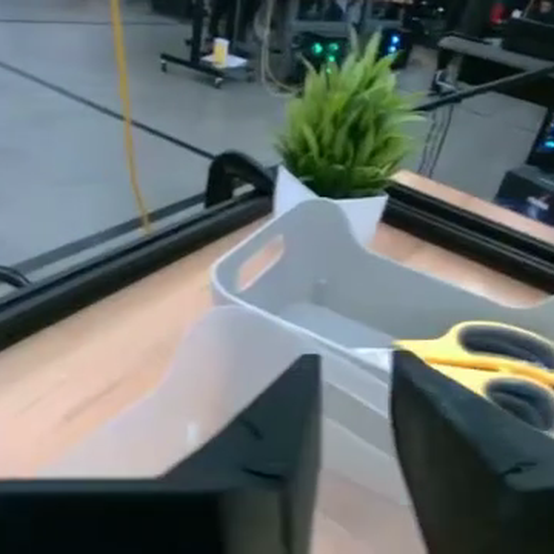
<question>What's the sideways correction so the jaws line up with the grey rectangular tray at 317,253? No need to be exact. Tell me briefly.</question>
<answer>From here, 3 millimetres left.</answer>
<question>Please say whether the yellow scissor handles at 510,353 lies to the right of the robot's hand. (yes/no)</question>
<answer>Yes.</answer>
<question>Tell me the distance between the camera and the grey rectangular tray at 317,253. No need to be exact. Tell me briefly.</question>
<answer>About 332 millimetres from the camera.</answer>
